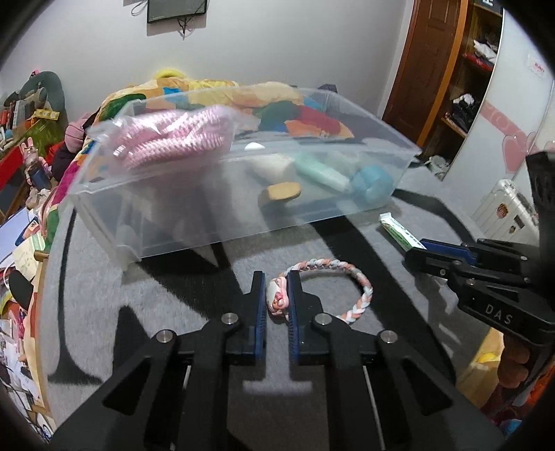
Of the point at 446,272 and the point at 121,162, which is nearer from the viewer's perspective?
the point at 121,162

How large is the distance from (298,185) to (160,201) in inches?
3.32

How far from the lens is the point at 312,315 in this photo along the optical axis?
0.081 m

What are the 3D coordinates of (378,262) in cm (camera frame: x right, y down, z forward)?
(8.1, 3.0, 15.7)

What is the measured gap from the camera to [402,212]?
0.668 feet

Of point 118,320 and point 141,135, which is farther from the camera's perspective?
point 118,320

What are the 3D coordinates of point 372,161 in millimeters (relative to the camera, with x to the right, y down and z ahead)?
(70, -46, 142)

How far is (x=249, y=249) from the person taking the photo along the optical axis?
0.501ft

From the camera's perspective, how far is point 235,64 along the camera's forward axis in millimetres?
1247

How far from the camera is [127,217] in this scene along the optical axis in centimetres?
10.0

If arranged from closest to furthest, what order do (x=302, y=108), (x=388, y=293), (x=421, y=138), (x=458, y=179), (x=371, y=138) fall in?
(x=388, y=293) < (x=371, y=138) < (x=302, y=108) < (x=458, y=179) < (x=421, y=138)

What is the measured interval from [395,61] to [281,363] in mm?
2641

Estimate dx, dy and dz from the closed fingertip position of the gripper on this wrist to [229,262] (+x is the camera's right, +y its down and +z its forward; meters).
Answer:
(-0.033, -0.009, 0.014)

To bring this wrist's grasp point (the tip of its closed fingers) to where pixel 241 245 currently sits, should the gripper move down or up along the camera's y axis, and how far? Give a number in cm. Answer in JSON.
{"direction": "up", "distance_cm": 1.9}

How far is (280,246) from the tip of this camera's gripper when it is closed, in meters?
0.033

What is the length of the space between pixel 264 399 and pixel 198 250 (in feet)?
0.359

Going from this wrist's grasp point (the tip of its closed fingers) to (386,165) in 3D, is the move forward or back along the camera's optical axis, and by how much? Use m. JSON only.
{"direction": "forward", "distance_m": 0.022}

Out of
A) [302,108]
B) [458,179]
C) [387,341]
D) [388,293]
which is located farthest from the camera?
[458,179]

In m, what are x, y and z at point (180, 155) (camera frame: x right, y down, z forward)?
(-0.044, -0.031, 0.086)

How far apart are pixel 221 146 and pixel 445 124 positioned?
5.389ft

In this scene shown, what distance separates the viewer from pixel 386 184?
174mm

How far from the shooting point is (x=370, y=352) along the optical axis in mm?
61

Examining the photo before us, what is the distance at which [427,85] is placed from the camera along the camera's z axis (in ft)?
4.346

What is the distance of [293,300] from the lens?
9.2 centimetres

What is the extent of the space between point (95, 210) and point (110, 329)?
0.078 metres

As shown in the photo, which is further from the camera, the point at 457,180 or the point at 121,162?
the point at 457,180
